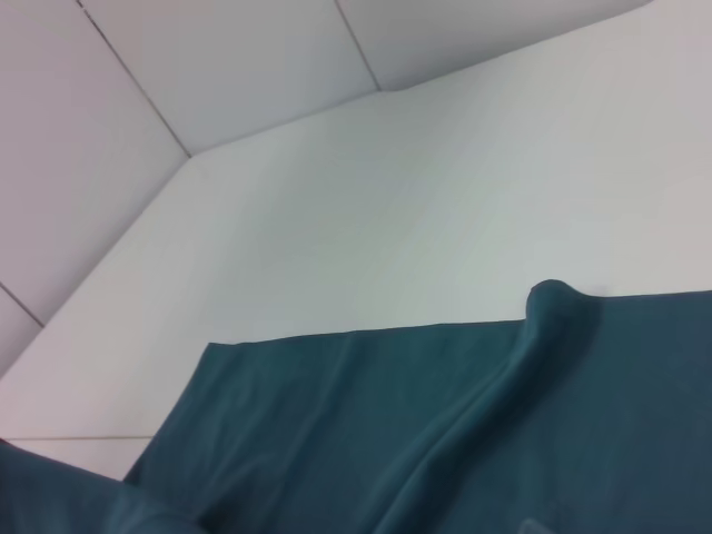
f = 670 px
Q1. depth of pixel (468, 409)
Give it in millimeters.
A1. 430

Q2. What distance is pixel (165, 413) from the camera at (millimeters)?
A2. 624

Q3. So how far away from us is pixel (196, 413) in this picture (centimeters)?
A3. 58.7

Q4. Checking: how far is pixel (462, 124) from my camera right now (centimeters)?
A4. 78.9

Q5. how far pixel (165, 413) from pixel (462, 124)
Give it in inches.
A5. 18.0

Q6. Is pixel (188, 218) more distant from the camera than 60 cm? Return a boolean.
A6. true

